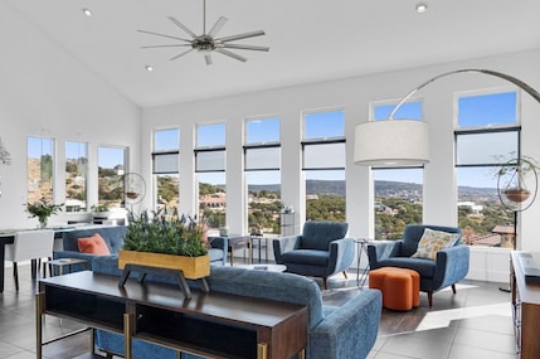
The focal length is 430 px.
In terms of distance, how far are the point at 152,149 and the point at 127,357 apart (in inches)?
317

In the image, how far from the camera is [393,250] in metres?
5.90

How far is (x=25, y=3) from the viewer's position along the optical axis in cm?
718

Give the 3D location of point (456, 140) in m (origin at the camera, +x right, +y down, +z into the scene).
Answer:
(2.84, -0.59, 6.68)

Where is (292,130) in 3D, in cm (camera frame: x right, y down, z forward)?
(41, -90, 800)

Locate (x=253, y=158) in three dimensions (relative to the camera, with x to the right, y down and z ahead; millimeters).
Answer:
(-331, -416, 8518)

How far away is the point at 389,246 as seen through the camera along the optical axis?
229 inches

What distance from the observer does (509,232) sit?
6338mm

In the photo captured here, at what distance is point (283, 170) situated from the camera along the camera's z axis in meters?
8.06

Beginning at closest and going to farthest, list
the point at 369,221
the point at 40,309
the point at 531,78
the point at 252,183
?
the point at 40,309 < the point at 531,78 < the point at 369,221 < the point at 252,183

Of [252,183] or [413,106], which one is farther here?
[252,183]

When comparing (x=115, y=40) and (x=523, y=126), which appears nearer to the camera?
(x=523, y=126)

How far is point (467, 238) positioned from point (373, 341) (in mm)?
4403

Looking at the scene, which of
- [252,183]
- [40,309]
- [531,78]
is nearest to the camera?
[40,309]

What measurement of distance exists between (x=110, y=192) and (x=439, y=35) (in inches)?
275

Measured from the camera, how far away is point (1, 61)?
7.26m

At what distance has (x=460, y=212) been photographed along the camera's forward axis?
6.64m

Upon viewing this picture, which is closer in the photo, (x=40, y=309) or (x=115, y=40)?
(x=40, y=309)

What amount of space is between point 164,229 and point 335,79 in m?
5.78

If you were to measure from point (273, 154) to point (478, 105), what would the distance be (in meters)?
3.56

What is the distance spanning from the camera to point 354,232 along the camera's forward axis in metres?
7.32

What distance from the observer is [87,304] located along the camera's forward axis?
9.09 feet

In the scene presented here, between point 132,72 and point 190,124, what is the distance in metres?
1.55
